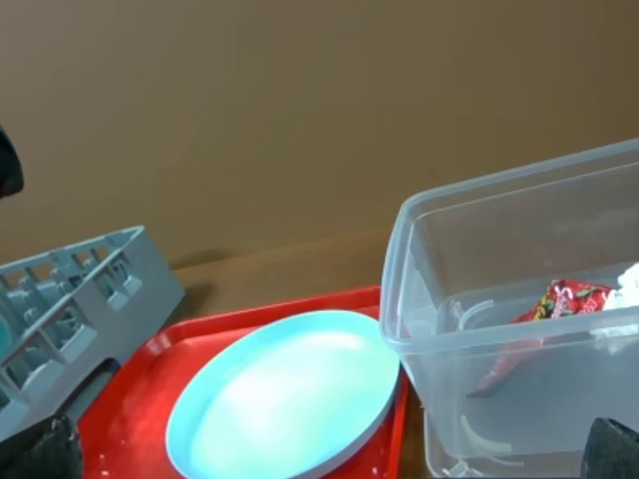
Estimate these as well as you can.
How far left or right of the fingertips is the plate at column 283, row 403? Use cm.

Around 3.8 cm left.

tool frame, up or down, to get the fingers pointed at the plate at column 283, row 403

Move the gripper down.

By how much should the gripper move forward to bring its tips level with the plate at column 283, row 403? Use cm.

Roughly 24.3 cm ahead of the tips.

